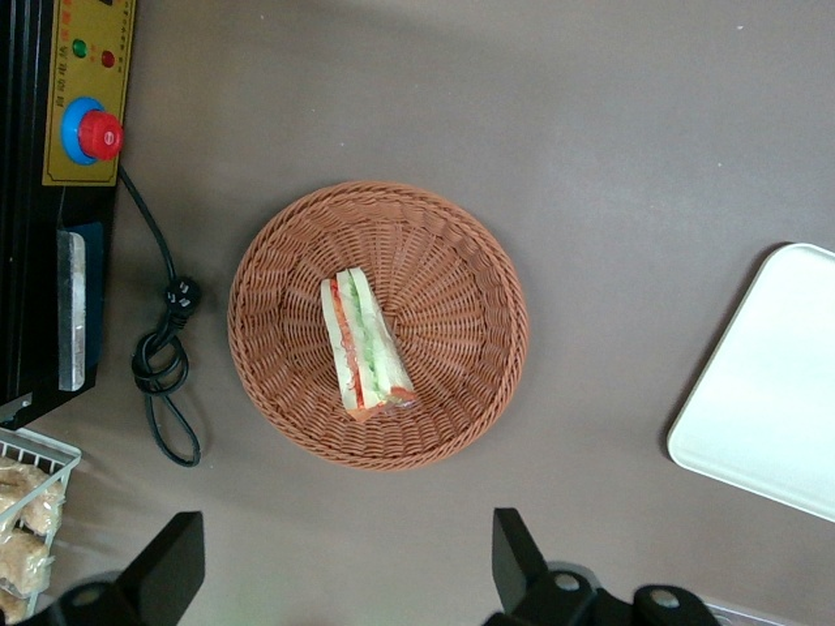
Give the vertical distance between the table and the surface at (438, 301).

1.7 centimeters

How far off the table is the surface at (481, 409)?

5.0 centimeters

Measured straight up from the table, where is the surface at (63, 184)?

8.6 centimeters

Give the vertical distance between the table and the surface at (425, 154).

0.0 centimeters

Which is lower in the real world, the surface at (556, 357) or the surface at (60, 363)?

the surface at (556, 357)

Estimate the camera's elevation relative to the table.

52.8 centimeters

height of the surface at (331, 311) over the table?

6.0 centimeters

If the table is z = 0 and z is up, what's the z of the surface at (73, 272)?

9.5 centimeters

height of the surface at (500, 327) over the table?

3.6 centimeters

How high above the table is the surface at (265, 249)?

5.2 centimeters

